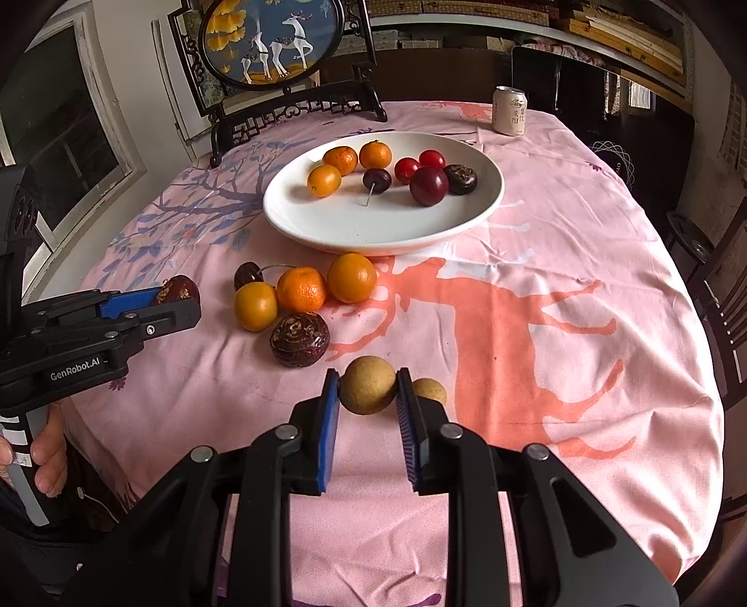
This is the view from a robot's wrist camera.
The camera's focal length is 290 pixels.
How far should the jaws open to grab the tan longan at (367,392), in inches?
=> About 0.9 inches, judging by the image.
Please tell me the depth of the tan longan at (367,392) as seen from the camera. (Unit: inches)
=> The depth is 4.2 inches.
